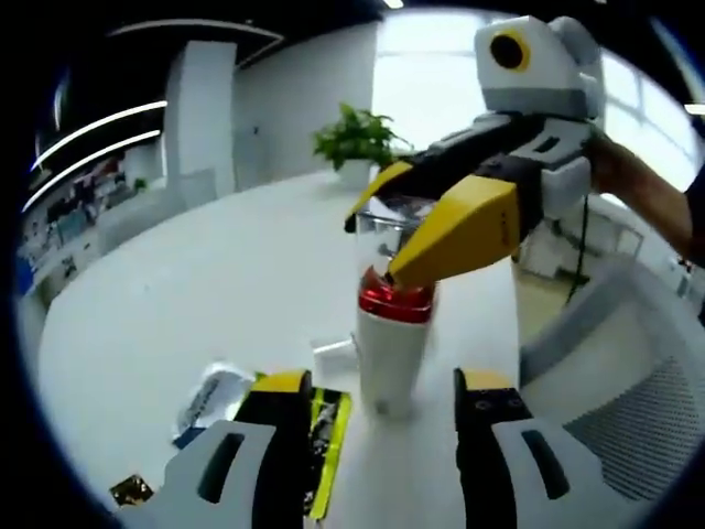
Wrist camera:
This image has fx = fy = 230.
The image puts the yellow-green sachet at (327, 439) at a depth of 14.5cm.
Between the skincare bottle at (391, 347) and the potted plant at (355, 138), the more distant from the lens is the potted plant.
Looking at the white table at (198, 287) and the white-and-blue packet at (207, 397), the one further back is the white table.
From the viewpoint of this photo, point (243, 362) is 20.3cm away.
